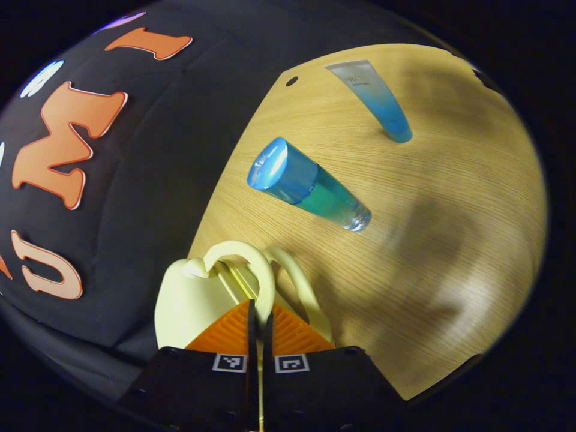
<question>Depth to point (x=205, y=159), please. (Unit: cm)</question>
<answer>48.7</answer>
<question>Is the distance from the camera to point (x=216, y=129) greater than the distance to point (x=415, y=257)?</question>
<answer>Yep.</answer>
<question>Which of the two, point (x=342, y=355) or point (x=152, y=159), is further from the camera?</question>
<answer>point (x=152, y=159)</answer>
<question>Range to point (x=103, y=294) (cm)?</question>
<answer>38.0</answer>
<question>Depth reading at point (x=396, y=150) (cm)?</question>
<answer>17.8</answer>
